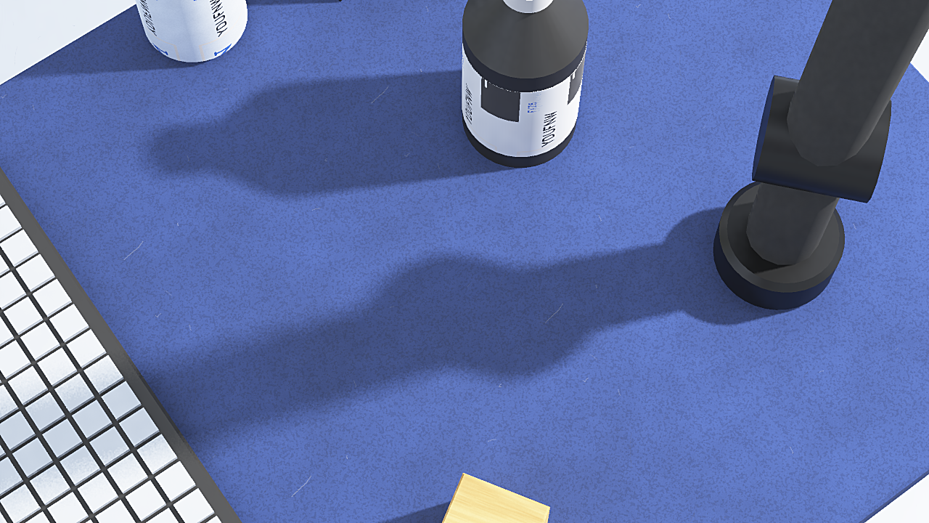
**Question:** From the camera, how far is the spot at (31, 321), in inches?
**Answer:** 40.7 inches

**Question:** Along the viewing direction, how far away is the spot at (38, 268), in inches?
**Answer:** 41.2 inches

**Question:** Which one is farther, camera-wise: the spot at (668, 218) or the spot at (121, 0)?
**Answer:** the spot at (121, 0)

